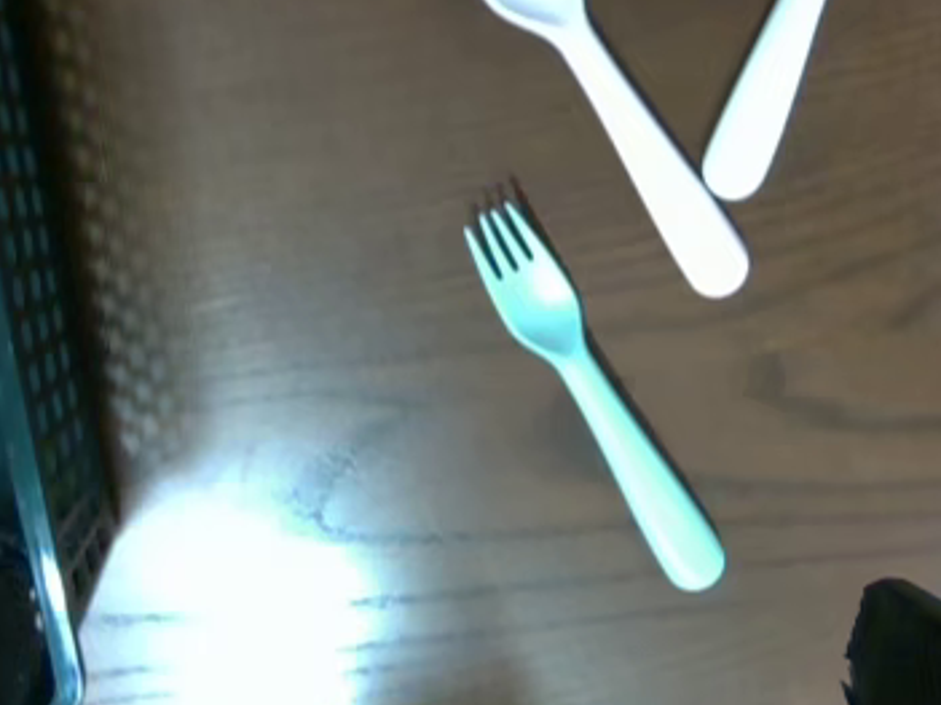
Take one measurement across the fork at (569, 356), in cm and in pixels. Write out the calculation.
True span ≈ 15.9 cm
Opposite edges: (482, 212), (707, 586)
Apparent span = √((707 − 482)² + (586 − 212)²) = 436 px
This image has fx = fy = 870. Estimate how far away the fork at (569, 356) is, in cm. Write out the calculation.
Depth = focal length × true span ÷ apparent span = 870 × 15.9 ÷ 436 = 31.7 cm
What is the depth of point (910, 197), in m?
0.30
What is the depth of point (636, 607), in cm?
32.3
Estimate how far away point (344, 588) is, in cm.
31.5
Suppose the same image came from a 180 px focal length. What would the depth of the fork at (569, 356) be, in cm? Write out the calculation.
Depth = focal length × true span ÷ apparent span = 180 × 15.9 ÷ 436 = 6.6 cm
